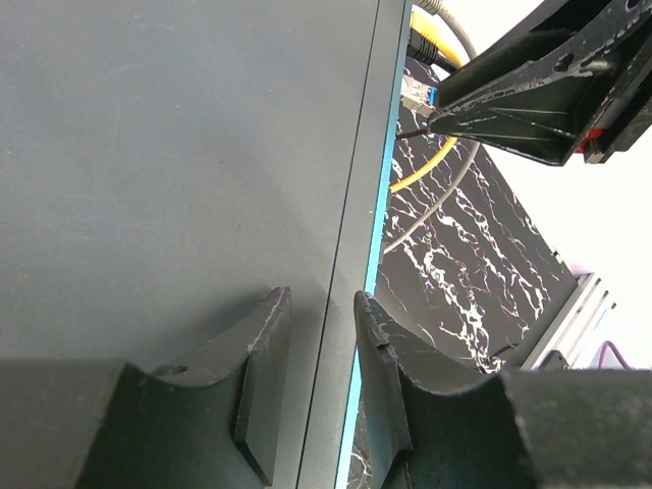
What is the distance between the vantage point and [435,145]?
671 millimetres

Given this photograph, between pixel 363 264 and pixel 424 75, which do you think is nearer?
pixel 363 264

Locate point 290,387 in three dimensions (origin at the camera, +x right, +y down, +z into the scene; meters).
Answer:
(-0.014, 0.053, 0.150)

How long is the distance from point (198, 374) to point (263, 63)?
0.481 ft

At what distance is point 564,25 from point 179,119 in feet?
0.632

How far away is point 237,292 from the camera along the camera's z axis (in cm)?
14.9

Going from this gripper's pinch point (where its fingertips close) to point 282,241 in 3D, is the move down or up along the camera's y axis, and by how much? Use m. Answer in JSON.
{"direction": "up", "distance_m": 0.022}

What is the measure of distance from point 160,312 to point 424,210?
1.765 ft

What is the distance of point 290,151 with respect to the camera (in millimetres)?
171

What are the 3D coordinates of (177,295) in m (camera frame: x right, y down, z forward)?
(-0.053, 0.017, 0.140)

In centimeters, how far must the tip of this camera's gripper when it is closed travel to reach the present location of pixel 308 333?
1.7

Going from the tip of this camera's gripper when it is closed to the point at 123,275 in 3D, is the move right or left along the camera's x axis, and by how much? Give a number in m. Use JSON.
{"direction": "left", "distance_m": 0.067}

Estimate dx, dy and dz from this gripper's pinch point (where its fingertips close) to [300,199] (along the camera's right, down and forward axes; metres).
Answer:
(-0.010, -0.040, 0.018)

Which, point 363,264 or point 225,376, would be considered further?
point 363,264

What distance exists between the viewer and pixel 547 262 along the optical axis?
0.727 m

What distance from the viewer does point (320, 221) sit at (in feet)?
0.557

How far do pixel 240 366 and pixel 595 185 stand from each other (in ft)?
2.603

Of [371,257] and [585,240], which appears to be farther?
[585,240]

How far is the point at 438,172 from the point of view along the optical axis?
0.659 m

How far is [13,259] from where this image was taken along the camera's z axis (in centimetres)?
12.2

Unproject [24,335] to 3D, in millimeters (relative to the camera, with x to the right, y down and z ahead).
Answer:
(-92, 27, 120)

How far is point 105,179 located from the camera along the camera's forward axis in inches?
5.40

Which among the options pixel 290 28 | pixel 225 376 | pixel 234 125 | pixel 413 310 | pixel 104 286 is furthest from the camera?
pixel 413 310

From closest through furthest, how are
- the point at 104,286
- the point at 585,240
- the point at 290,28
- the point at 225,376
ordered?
1. the point at 225,376
2. the point at 104,286
3. the point at 290,28
4. the point at 585,240

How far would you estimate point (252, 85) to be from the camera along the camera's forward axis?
169 millimetres

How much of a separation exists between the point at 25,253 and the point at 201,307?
2.23 inches

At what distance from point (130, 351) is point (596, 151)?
24.0 centimetres
